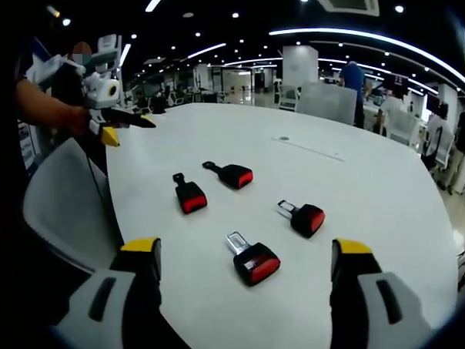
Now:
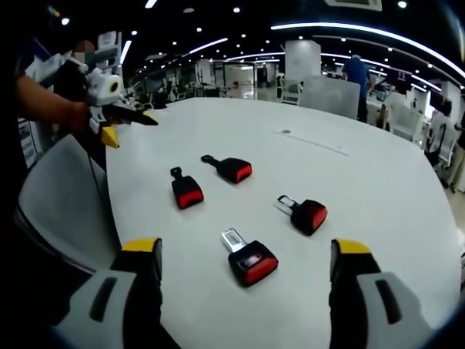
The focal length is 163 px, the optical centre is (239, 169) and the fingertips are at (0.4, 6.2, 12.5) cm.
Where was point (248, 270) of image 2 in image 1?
[253, 270]
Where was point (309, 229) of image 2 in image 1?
[308, 232]
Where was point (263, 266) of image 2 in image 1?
[267, 266]
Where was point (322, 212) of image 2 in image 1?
[320, 216]
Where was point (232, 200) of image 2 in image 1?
[234, 205]
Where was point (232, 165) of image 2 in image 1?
[233, 171]
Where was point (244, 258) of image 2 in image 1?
[248, 259]
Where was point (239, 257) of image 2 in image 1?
[243, 258]
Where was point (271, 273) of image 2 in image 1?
[274, 272]
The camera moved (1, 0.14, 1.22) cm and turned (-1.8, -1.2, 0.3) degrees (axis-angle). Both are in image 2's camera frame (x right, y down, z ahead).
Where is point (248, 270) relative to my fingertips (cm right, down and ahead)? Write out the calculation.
Match in image 1: (253, 270)
Lens distortion: too large to triangulate
Estimated depth ~ 15.7 cm
Right of the camera ~ 1.0 cm
Down from the camera ~ 11.2 cm
Offset = (right, down, depth) - fingertips = (1.0, 11.2, 15.7) - (0.4, 6.2, 12.5) = (0.6, 5.0, 3.2) cm
Between the fingers? no
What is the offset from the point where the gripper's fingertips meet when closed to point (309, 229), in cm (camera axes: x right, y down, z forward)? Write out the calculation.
Match in image 1: (308, 232)
Lens distortion: too large to triangulate
Estimated depth ~ 21.0 cm
Right of the camera ~ 10.2 cm
Down from the camera ~ 8.7 cm
Offset = (right, down, depth) - fingertips = (10.2, 8.7, 21.0) - (0.4, 6.2, 12.5) = (9.8, 2.5, 8.5) cm
Between the fingers? no
